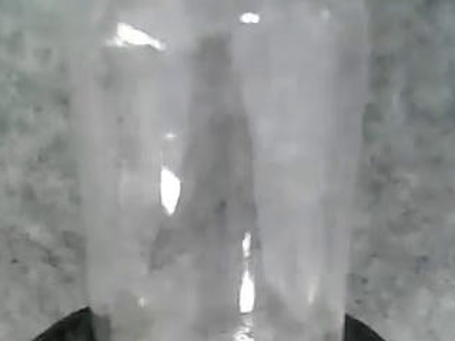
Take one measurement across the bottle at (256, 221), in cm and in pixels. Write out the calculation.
True span ≈ 5.0 cm
Edges: (86, 221), (350, 221)
Span in pixels = 350 - 86 = 264 px
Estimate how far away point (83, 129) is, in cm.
11.7
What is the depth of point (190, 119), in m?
0.106
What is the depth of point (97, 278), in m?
0.125
